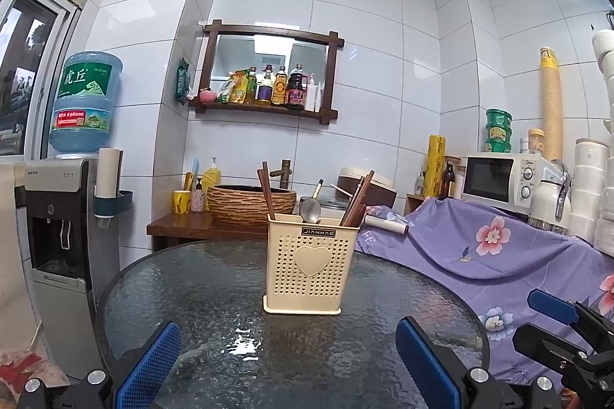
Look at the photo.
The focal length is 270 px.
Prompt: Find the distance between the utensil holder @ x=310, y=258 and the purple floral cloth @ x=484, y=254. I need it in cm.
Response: 77.8 cm

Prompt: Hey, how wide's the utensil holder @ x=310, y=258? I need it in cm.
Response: 13.3 cm

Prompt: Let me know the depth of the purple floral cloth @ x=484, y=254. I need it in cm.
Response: 78.9 cm

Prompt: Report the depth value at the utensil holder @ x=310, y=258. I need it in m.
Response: 0.416 m

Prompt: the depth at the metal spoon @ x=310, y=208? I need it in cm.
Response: 42.6 cm

